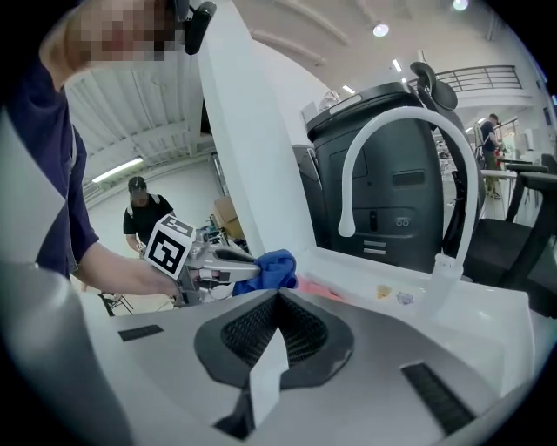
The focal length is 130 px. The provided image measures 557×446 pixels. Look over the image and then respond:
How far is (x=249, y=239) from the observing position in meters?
0.54

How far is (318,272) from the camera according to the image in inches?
15.89

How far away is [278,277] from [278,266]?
0.075 ft

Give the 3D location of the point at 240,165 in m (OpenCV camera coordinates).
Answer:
(-0.116, -0.186, 0.369)

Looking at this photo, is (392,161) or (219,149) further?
(219,149)

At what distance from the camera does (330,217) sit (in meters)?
0.65

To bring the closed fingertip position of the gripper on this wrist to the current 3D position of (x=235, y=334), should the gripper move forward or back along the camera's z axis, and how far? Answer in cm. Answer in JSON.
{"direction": "back", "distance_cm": 4.9}

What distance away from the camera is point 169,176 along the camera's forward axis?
2611 mm

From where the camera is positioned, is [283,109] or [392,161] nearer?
[392,161]

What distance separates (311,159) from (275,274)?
0.92m

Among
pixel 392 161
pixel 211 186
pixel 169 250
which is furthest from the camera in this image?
pixel 211 186

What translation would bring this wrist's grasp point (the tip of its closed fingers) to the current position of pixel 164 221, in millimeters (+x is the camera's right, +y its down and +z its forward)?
(-170, -61, 59)

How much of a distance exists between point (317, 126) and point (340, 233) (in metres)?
0.49

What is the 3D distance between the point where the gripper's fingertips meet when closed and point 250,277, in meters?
0.12

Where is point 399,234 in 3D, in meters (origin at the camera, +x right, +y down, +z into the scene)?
(0.458, 0.031, 0.402)

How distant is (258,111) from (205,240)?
17.57 inches

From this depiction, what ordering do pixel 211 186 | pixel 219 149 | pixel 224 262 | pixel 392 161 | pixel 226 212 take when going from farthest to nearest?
pixel 211 186
pixel 226 212
pixel 219 149
pixel 392 161
pixel 224 262

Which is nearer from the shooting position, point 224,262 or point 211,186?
point 224,262

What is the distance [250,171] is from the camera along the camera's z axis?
38.6cm

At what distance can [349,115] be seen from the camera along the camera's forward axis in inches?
14.29

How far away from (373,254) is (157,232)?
699mm

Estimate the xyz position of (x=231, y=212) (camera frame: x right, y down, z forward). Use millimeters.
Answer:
(-512, -155, 1354)

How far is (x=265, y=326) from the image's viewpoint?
0.265 ft

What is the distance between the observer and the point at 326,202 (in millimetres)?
633

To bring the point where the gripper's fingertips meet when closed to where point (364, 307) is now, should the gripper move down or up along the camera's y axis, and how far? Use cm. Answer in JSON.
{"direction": "down", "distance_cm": 14.3}

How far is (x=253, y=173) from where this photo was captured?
1.289ft

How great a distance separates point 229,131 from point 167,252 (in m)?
0.37
